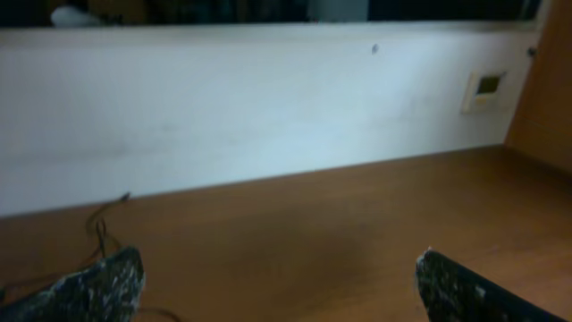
* **sensor-to-brown wooden board at x=547, y=89 distance:** 89 cm.
* **point-to-point distance the small pale panel at x=484, y=89–the white wall at x=269, y=117:** 69 cm.
* **camera distance difference the small pale panel at x=484, y=89 vs the white wall at x=269, y=117:** 15 cm.
* **the point at x=328, y=289 depth from viewpoint:** 48 cm.
* **3D distance between the point at x=350, y=60 and the point at x=411, y=165:** 38 cm.
* **viewer distance to the point at x=268, y=21:** 69 cm.
